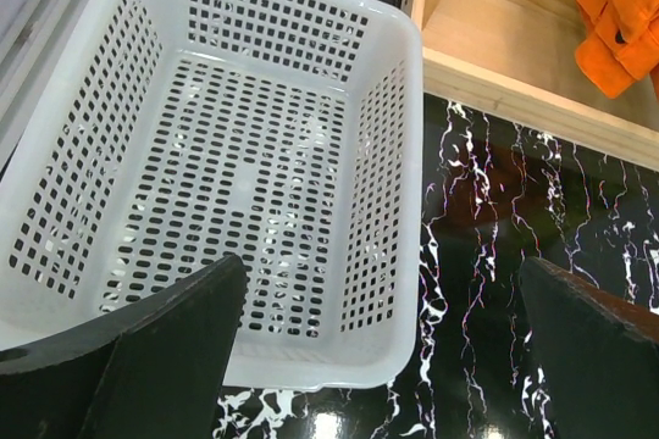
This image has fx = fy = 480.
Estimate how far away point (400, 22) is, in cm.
45.4
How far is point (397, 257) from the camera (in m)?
0.356
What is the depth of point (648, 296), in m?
0.560
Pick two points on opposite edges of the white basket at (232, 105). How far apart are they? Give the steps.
Actual span ≈ 26.6 cm
Opposite edges: (26, 131), (420, 195)
Apparent span = sqrt((420 - 26)^2 + (195 - 131)^2) = 399 px
